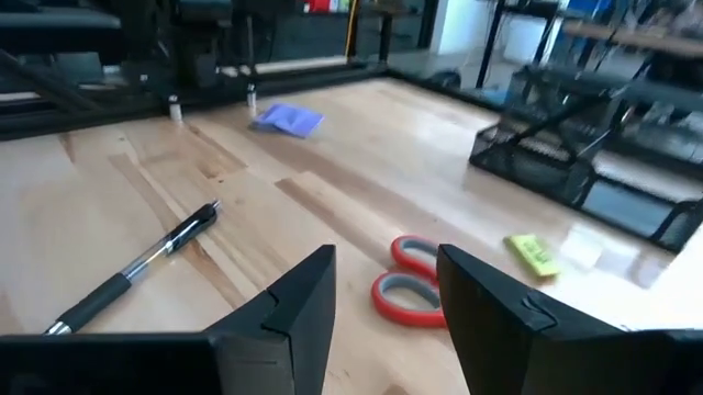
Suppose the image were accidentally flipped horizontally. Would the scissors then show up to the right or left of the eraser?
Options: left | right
right
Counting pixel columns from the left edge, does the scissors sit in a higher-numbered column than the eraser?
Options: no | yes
no
